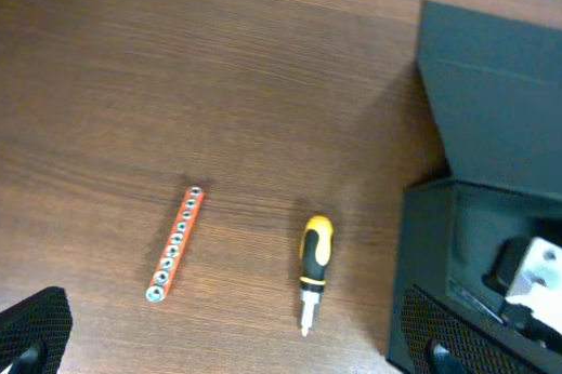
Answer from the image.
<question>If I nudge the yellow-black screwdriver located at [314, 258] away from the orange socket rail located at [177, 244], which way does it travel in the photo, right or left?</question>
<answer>right</answer>
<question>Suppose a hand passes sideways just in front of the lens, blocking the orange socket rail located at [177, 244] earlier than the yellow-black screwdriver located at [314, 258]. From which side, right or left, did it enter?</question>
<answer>left</answer>
